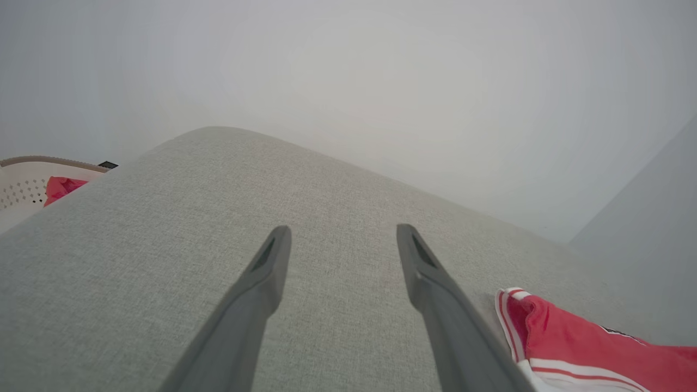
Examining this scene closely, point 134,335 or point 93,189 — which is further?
point 93,189

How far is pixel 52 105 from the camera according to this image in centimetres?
70.1

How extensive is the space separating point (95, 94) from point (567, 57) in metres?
1.111

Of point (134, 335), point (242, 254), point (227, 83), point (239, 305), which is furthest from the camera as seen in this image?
point (227, 83)

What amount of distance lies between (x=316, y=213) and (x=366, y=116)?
38.2 cm

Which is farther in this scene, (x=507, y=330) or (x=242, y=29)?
(x=242, y=29)

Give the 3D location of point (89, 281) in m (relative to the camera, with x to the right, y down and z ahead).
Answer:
(-0.182, 0.065, 0.182)

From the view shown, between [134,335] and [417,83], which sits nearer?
[134,335]

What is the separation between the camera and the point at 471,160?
0.658m

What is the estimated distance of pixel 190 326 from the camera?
18.2cm

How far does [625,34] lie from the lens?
461 mm

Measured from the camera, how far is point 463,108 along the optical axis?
0.594 meters

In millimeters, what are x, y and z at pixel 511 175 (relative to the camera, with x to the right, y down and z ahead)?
(415, -35, 666)

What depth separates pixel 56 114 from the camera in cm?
71.3

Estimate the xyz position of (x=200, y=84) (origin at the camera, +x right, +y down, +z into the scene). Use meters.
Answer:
(-0.353, -0.253, 0.637)

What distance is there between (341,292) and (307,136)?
496 millimetres

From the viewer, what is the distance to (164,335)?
173mm

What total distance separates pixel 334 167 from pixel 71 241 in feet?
1.044

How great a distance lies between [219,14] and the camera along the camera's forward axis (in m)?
0.555

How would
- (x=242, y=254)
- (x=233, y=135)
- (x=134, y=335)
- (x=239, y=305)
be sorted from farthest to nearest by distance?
(x=233, y=135)
(x=242, y=254)
(x=134, y=335)
(x=239, y=305)

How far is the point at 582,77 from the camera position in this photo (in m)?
0.522

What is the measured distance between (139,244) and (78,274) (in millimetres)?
43

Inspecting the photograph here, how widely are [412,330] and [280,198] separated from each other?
19.7 centimetres
